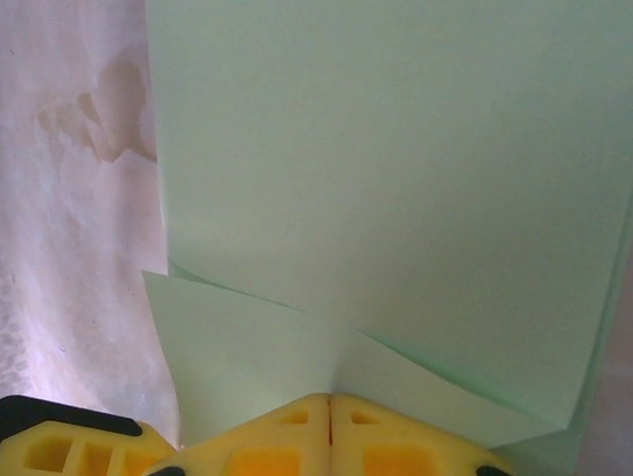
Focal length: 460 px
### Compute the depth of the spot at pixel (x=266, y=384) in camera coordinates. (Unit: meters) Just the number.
0.107

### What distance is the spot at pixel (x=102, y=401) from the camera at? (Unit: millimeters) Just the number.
188

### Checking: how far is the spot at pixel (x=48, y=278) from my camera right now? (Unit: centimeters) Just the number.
19.8

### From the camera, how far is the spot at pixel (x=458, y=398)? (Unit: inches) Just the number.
2.9

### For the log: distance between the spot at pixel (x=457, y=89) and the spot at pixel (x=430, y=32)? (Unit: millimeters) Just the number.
9

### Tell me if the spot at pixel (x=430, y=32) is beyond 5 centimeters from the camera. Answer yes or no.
yes

